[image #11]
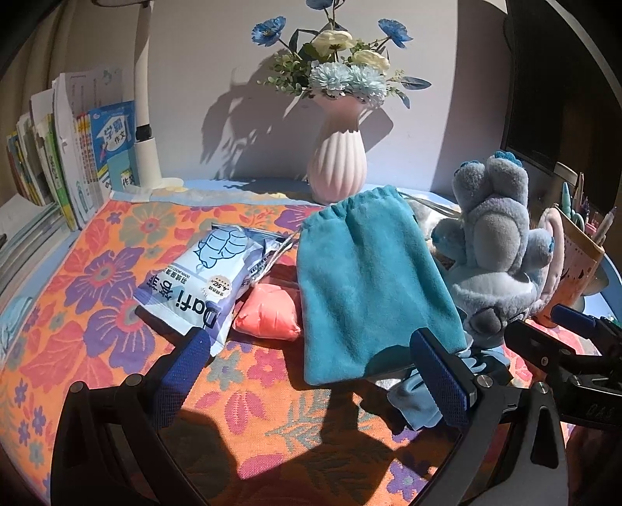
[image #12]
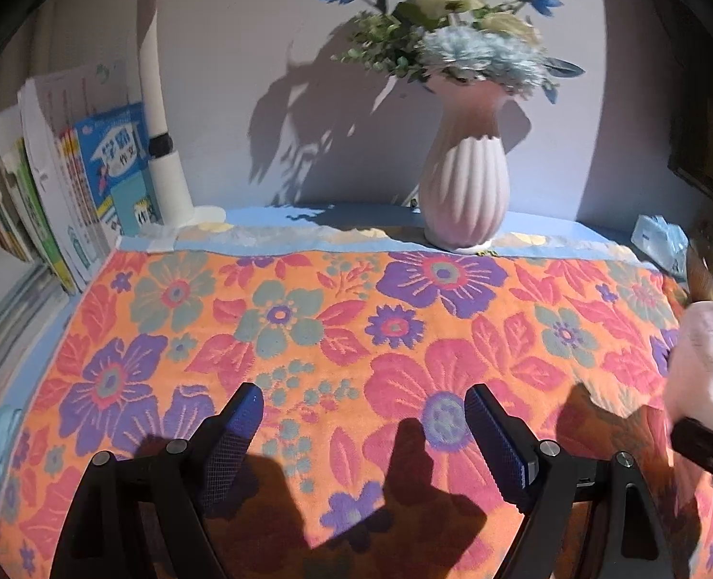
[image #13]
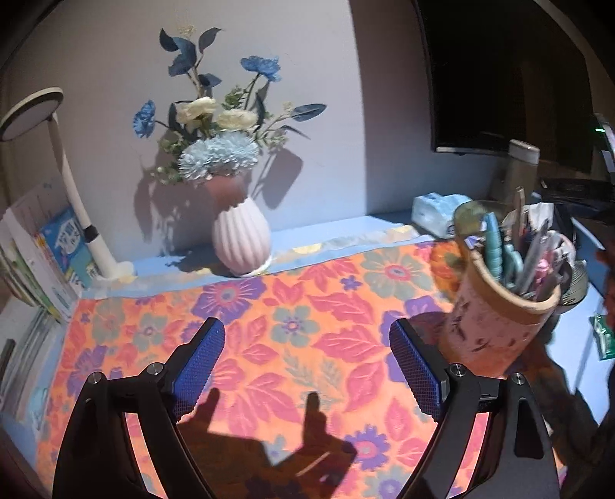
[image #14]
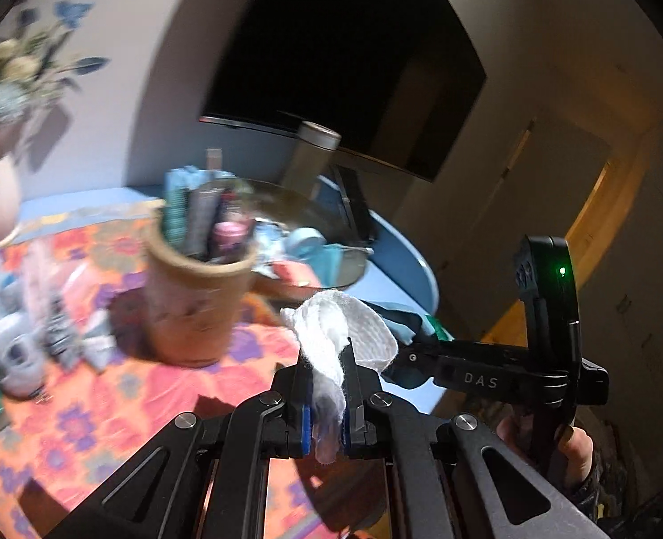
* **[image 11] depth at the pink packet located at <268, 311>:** 6 in.
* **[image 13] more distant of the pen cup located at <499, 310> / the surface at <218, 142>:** The surface at <218, 142>.
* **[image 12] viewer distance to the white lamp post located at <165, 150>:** 12 in.
